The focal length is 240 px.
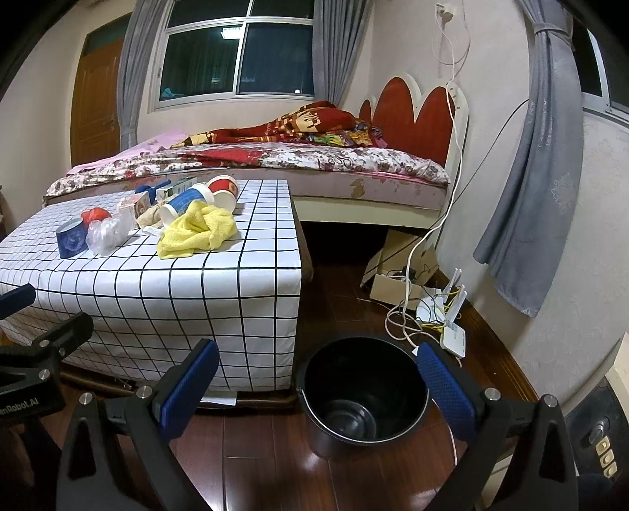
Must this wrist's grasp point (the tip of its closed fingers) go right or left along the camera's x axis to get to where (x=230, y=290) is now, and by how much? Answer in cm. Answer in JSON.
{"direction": "left", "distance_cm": 10.5}

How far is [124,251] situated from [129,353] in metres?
0.179

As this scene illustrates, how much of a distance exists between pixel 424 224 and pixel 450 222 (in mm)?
138

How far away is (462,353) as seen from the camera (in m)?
0.701

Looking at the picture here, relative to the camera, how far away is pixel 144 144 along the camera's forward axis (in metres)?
1.314

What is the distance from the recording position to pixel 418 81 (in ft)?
3.339

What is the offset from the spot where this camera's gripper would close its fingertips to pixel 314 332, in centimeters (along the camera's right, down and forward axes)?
(-0.9, 16.8, 65.1)

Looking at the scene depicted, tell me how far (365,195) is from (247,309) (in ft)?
2.354

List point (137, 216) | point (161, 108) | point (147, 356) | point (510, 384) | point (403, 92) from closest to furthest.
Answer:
point (147, 356), point (137, 216), point (510, 384), point (403, 92), point (161, 108)

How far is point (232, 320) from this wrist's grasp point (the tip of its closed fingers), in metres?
0.216

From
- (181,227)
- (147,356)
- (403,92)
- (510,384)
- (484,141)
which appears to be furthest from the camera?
(403,92)

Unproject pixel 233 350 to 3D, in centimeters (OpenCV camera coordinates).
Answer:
(-12.9, 12.4, 34.5)

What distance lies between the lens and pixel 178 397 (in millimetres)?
65

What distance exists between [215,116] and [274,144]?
1.167 metres

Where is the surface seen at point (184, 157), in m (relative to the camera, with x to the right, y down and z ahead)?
(-0.463, -0.396, 0.689)

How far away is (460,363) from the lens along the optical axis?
0.685 metres

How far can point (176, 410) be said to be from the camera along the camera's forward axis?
6.3 cm

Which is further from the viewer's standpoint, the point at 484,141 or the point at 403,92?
the point at 403,92

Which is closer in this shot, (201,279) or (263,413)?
(201,279)

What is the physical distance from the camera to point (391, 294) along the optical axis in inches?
35.46

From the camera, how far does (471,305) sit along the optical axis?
85.4 centimetres

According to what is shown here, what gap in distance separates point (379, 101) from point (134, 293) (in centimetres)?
189.3

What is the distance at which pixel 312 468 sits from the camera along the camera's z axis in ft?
1.334

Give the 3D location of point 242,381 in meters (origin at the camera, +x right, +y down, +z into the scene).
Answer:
(-0.136, 0.202, 0.395)

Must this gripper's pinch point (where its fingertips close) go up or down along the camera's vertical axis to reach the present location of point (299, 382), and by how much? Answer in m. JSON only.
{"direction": "down", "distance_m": 0.145}

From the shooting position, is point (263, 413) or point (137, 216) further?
point (263, 413)

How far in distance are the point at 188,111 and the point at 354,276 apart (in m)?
2.098
